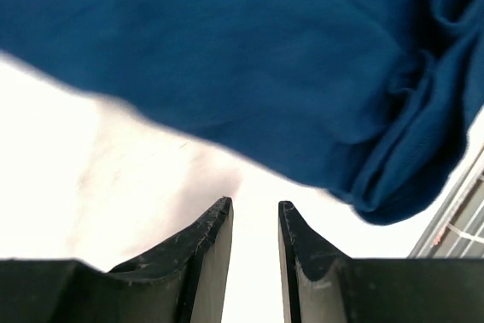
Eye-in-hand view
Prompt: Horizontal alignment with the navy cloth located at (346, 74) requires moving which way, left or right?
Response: Right

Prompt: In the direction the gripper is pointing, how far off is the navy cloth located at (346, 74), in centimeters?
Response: About 5.2 centimeters

